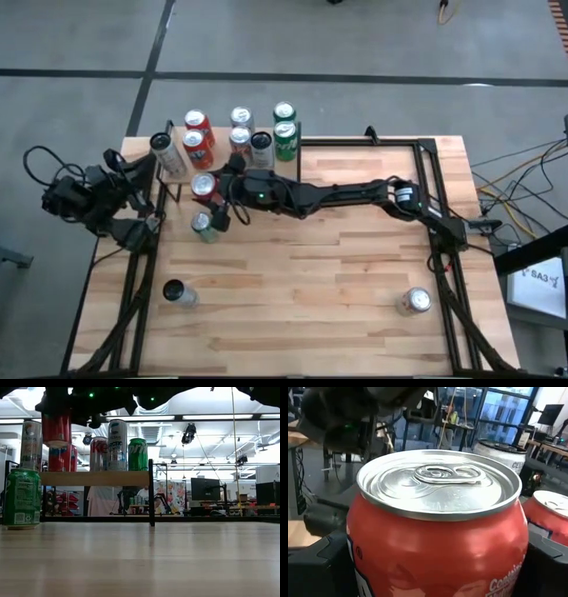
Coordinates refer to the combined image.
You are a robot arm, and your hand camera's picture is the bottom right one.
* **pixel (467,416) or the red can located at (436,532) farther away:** pixel (467,416)
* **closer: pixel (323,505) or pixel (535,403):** pixel (323,505)
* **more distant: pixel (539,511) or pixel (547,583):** pixel (539,511)
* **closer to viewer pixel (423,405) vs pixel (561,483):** pixel (423,405)
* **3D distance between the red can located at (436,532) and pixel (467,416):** 461 centimetres
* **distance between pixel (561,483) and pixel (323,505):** 353 centimetres
